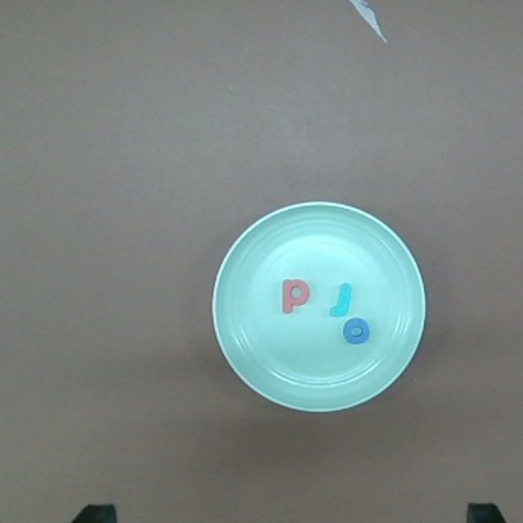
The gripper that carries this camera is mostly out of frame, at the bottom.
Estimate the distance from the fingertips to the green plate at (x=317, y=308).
40.5 centimeters

